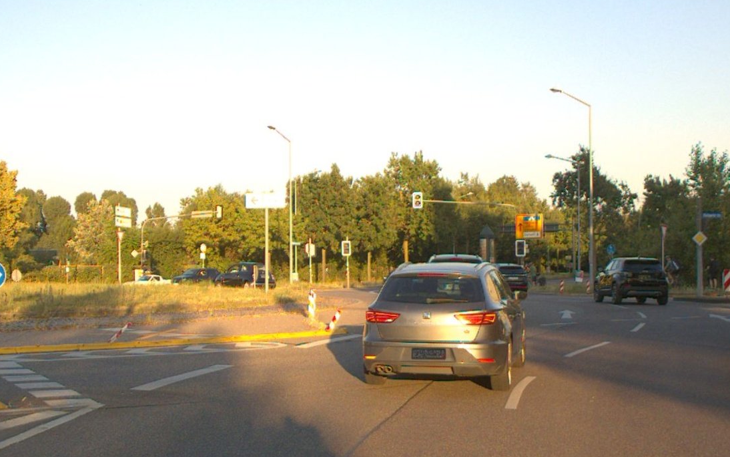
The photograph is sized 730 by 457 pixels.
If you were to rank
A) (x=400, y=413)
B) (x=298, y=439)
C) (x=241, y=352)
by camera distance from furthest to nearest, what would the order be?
(x=241, y=352), (x=400, y=413), (x=298, y=439)

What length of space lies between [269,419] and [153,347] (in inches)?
279

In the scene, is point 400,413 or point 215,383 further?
point 215,383

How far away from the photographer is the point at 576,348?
60.1 ft

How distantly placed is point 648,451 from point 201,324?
14286 mm

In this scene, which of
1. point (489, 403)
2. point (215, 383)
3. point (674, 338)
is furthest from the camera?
point (674, 338)

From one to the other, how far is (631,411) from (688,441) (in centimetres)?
173

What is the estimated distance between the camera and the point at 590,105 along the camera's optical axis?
58.8m

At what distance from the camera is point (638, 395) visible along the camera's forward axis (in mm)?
12439

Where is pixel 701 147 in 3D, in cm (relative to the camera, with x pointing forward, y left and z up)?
(6242, -1893, 434)

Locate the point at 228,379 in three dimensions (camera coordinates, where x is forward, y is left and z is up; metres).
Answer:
(12.86, 1.64, -1.73)

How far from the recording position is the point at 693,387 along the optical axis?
13.3 metres

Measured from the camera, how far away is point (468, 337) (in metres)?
11.7

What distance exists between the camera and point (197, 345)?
57.0ft

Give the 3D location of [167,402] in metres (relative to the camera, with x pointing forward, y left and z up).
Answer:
(10.82, 2.00, -1.68)

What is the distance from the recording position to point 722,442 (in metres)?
9.34

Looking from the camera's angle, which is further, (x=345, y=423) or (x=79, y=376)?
(x=79, y=376)

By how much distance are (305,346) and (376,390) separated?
5.47m

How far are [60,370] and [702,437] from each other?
7.77 metres

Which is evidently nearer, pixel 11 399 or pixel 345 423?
pixel 345 423

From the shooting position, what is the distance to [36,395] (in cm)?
1109

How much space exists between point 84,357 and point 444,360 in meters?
5.92

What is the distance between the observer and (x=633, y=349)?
1804 centimetres
